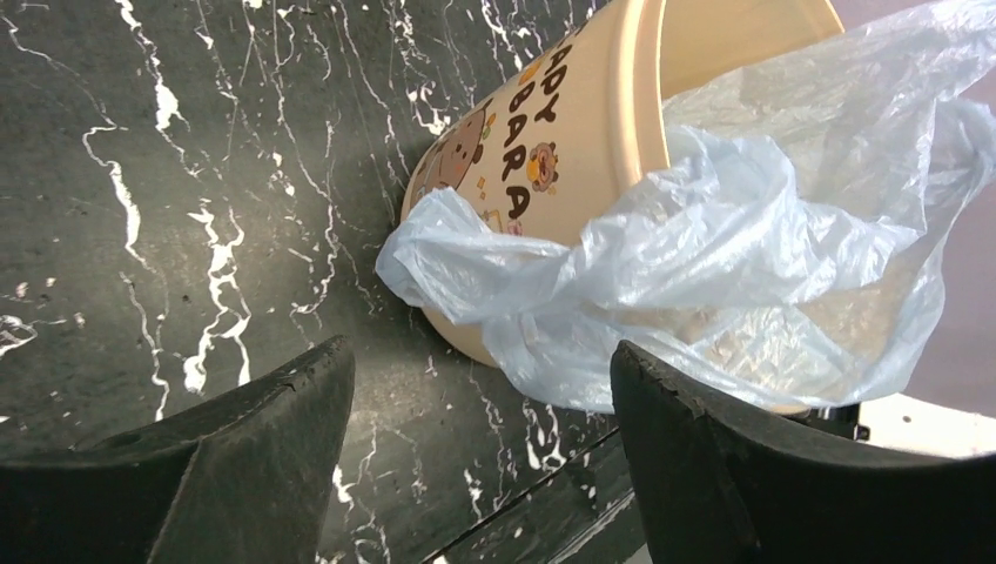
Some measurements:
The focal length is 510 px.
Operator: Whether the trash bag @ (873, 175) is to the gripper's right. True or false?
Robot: True.
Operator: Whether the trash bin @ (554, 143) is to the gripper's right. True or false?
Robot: True.
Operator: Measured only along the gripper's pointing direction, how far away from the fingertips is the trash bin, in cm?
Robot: 10.8
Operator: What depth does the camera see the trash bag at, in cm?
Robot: 24.4
